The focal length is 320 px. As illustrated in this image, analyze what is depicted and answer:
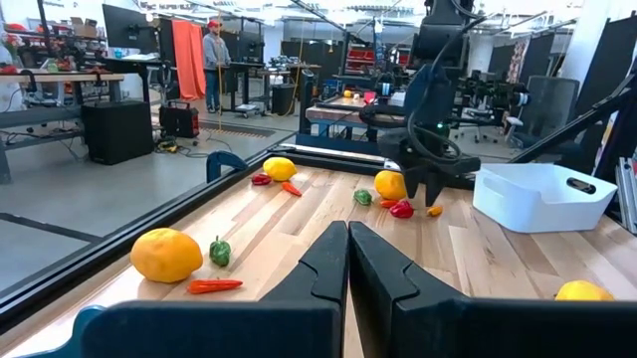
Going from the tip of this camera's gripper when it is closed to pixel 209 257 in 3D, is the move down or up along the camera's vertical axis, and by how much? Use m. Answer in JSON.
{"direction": "down", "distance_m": 0.077}

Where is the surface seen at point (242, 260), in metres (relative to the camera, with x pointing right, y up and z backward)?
(-0.099, -0.099, -0.409)

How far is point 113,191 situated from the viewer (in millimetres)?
2706

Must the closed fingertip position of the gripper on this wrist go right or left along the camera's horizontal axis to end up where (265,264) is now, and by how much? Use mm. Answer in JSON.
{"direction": "left", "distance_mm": 79}

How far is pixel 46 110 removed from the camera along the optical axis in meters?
3.043

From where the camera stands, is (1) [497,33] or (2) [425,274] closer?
(2) [425,274]

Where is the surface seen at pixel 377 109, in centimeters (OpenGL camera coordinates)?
(31.5, 39.6, -177.6)

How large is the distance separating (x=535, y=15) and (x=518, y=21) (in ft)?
0.702

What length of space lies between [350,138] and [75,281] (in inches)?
62.87

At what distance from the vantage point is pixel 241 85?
551.0 cm

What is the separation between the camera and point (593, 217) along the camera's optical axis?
0.545 meters

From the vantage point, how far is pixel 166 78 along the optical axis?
163.15 inches

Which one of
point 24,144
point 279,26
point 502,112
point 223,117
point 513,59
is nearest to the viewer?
point 502,112

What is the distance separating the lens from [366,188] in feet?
2.236

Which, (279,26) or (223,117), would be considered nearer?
(279,26)

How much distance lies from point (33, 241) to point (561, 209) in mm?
2610

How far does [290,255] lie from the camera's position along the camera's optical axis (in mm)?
427

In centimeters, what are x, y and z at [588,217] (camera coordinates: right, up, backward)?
(45.7, -6.1, -54.3)

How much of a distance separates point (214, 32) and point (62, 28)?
5.425 ft

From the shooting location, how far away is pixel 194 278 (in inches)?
14.41

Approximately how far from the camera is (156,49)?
403.5cm

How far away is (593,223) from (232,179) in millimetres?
658

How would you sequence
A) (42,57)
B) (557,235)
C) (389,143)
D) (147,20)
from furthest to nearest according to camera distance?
(147,20)
(42,57)
(557,235)
(389,143)

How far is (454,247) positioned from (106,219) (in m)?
2.479

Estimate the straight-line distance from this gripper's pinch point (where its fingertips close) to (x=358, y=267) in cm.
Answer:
2.8

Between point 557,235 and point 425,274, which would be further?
point 557,235

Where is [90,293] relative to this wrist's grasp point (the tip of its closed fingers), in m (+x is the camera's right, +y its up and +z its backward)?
(-0.249, -0.097, -0.222)
